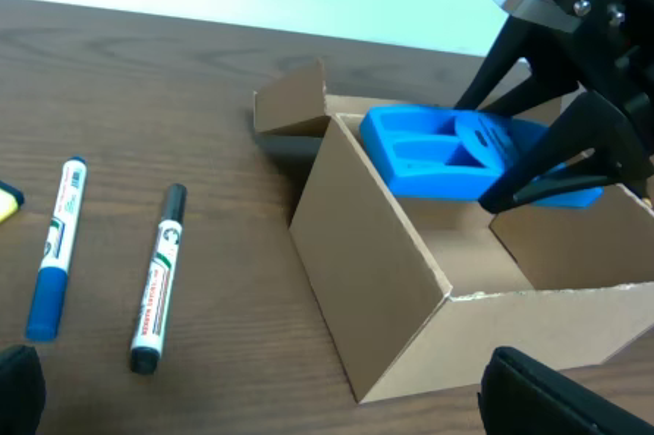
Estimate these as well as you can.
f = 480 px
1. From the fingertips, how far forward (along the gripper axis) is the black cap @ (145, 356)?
About 10.9 centimetres along the axis.
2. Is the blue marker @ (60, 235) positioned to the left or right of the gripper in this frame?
The answer is left.
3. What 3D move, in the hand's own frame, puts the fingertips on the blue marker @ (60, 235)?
Go 11.5 centimetres to the left, 6.6 centimetres down and 17.0 centimetres forward.
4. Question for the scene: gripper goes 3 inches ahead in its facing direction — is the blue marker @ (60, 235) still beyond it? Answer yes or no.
yes
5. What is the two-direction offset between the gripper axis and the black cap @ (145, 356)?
In gripper coordinates, pointing the fingers straight at the black cap @ (145, 356) calls for a shift of 5.6 centimetres to the left and 10.1 centimetres down.
